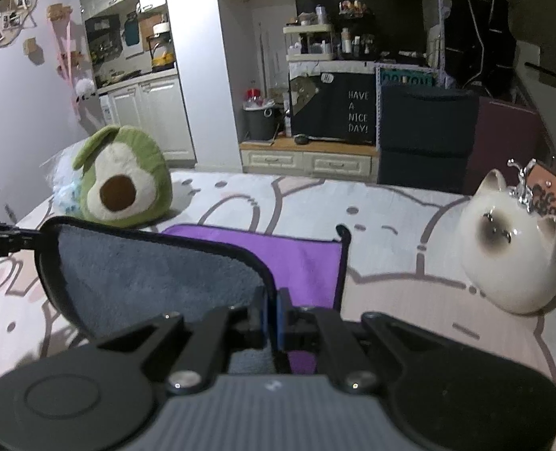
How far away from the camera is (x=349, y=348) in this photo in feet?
0.225

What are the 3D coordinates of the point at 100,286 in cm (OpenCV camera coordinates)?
(-14.3, 5.0, 20.5)

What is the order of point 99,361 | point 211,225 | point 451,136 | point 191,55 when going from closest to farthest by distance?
point 99,361
point 211,225
point 451,136
point 191,55

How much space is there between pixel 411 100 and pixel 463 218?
2.474 ft

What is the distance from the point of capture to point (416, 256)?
0.361 m

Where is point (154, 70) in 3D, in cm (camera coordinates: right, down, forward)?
(-102.9, -130.2, 209.7)

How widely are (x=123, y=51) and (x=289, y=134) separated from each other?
7.068 feet

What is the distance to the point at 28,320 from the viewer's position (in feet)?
1.009

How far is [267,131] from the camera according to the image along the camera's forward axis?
7.158 feet

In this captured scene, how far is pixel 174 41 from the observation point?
6.050ft

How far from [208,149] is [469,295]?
2327 millimetres

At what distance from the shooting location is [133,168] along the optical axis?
0.450 m

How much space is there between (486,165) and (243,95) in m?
1.799

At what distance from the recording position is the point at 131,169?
17.69 inches

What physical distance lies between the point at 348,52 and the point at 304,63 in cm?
31.1

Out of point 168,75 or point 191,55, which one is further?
point 168,75

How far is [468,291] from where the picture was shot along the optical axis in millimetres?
299

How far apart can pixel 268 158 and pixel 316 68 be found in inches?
30.52

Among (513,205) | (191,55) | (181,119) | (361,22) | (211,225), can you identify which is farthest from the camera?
(181,119)

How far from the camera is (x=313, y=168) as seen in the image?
2.144m

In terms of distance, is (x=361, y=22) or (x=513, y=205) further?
(x=361, y=22)

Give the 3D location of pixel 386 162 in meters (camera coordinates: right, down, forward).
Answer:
(0.420, -0.243, 1.077)

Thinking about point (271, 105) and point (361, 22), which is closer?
point (361, 22)
